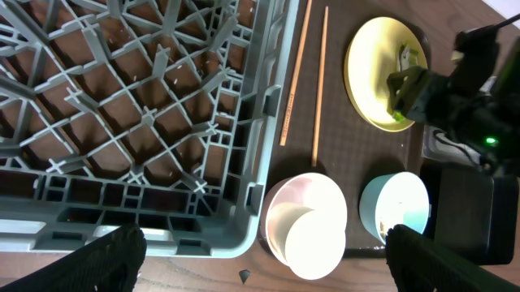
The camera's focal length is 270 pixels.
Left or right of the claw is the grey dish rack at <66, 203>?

left

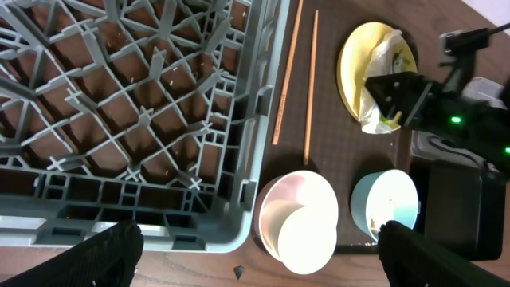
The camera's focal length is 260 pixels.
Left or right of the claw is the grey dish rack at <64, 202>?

left

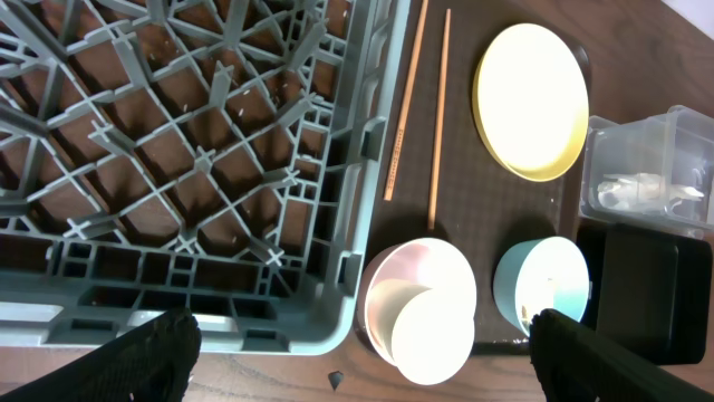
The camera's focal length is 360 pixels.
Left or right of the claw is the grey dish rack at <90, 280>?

left

